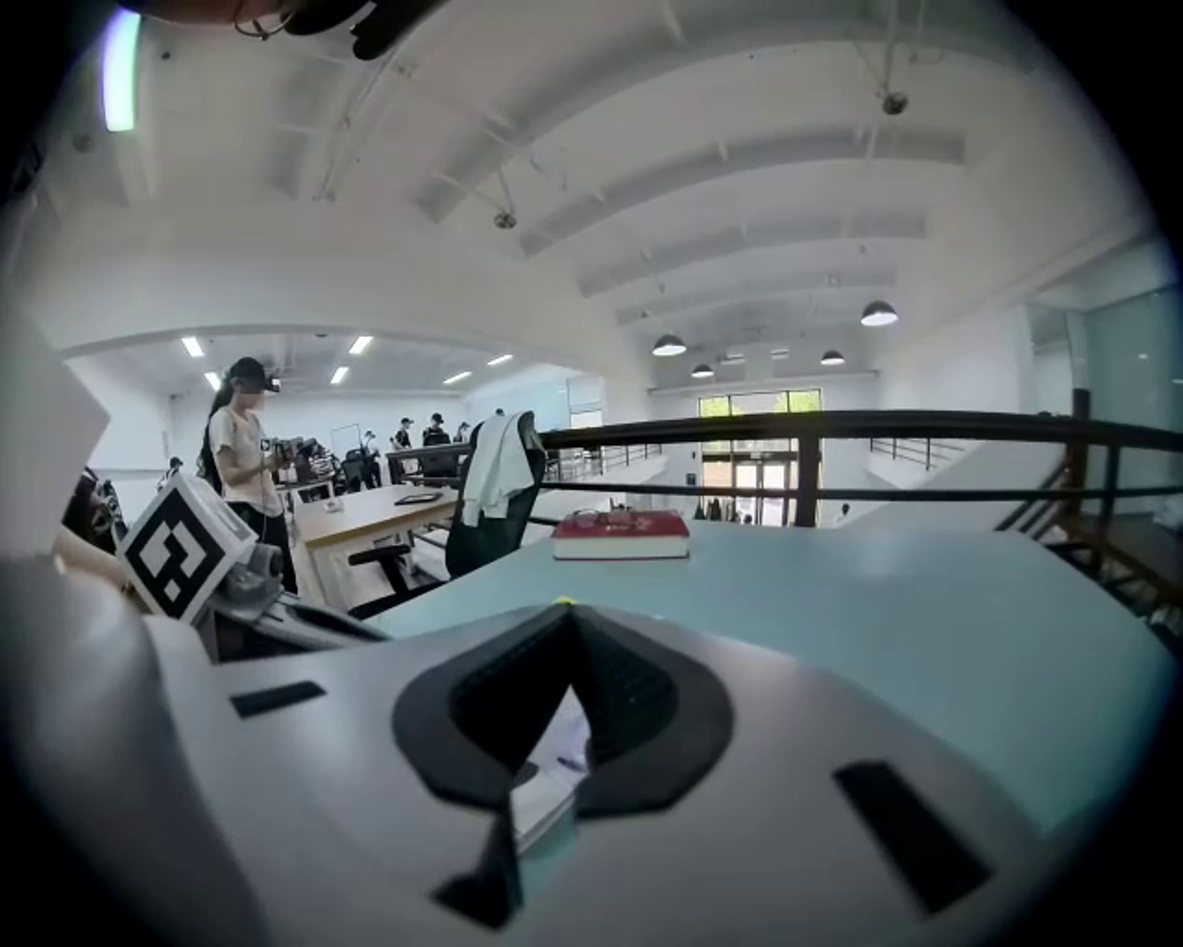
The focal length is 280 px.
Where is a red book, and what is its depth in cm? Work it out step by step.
Position in the image: (655, 533)
Endpoints: (553, 537), (688, 534)
Size in pixels = √((688 - 553)² + (537 - 534)²) = 135 px
Physical size ≈ 26.7 cm
Depth = focal length · physical size / size in pixels = 280 · 26.7 / 135 = 55.4 cm
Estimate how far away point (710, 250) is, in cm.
327.4
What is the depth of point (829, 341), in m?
4.463
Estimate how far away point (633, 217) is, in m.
2.823
